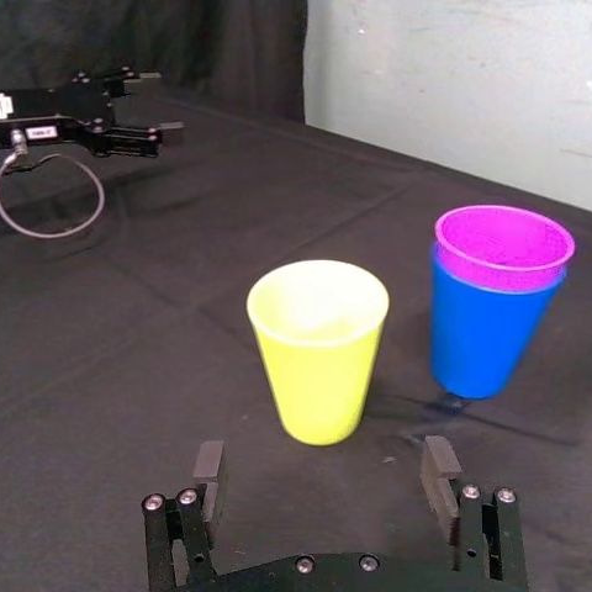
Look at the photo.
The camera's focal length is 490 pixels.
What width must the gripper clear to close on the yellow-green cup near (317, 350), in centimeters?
5.7 cm.
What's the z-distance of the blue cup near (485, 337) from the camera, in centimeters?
24.2 cm.
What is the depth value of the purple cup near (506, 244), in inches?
10.6 in.
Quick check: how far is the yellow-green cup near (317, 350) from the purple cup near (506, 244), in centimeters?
13.9 cm.
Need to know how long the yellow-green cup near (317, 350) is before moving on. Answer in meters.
0.095 m.
